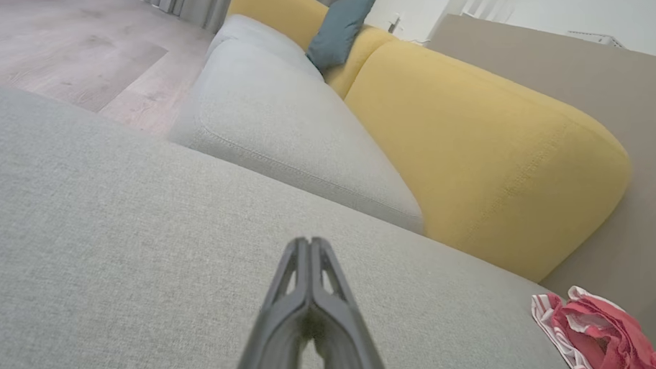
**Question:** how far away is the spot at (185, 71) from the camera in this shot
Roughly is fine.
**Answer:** Depth: 198cm.

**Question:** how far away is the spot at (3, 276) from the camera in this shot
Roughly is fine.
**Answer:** Depth: 18cm.

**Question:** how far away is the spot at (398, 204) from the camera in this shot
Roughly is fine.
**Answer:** Depth: 77cm.

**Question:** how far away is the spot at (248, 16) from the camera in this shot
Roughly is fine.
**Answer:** Depth: 264cm.

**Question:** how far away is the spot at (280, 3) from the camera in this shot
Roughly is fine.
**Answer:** Depth: 262cm.

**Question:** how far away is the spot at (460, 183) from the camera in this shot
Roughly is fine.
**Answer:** Depth: 82cm.

